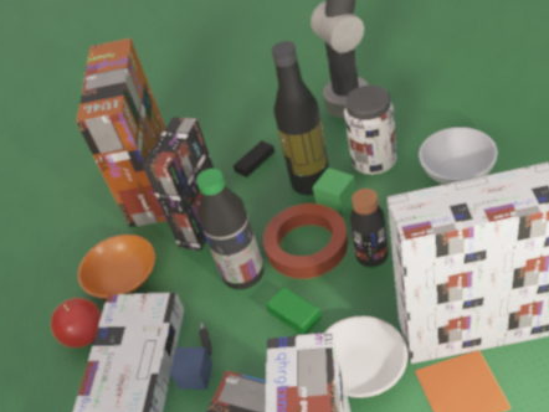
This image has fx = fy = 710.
Q1. Which is farther away in this picture, the box at column 478, row 261 or the bowl at column 368, row 355?
A1. the bowl

Q2. Which one is farther, camera-wise: pixel column 323, row 210 or the tile at column 462, row 390?
A2. pixel column 323, row 210

Q3. Compute the depth of pixel column 422, row 276 in camera coordinates.
A3. 0.694 metres

